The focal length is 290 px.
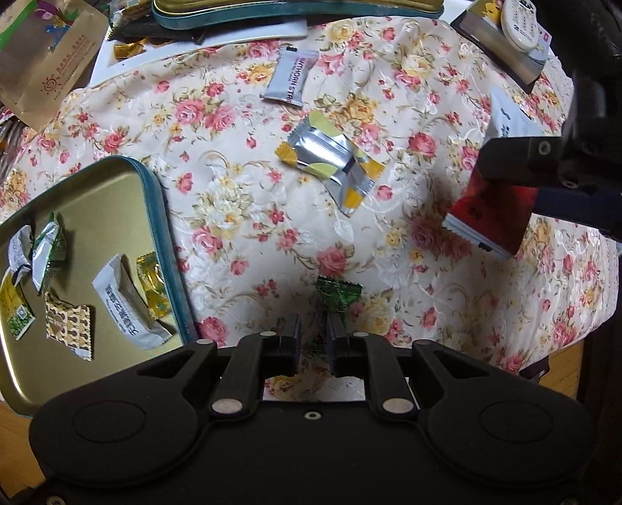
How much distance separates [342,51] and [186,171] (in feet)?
0.559

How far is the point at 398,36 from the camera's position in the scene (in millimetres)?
201

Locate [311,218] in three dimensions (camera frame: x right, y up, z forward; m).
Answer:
(-0.001, 0.025, 0.211)

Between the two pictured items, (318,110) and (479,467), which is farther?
(318,110)

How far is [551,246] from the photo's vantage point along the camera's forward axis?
22.5 centimetres

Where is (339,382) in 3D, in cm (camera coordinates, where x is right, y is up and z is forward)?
(1.9, -10.0, 20.8)

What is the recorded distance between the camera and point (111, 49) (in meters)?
0.191

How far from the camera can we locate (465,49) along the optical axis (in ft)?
0.729

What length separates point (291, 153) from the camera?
19.4 cm

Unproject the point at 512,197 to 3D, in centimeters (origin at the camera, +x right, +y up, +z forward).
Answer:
(8.6, 2.4, 10.3)

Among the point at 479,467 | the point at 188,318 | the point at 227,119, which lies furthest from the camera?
the point at 227,119

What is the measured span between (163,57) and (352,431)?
293mm

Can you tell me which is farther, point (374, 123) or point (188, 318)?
point (374, 123)

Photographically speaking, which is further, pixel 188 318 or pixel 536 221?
pixel 536 221

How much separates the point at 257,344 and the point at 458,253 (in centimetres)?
18.6

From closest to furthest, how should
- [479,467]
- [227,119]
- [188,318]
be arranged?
[479,467] < [188,318] < [227,119]

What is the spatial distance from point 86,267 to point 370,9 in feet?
1.137

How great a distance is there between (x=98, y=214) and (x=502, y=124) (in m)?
0.287

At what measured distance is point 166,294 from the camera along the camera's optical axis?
18.8 centimetres

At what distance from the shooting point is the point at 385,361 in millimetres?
83

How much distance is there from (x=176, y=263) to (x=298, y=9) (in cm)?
23.5

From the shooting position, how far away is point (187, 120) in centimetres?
20.9

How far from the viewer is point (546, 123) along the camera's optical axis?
228 millimetres
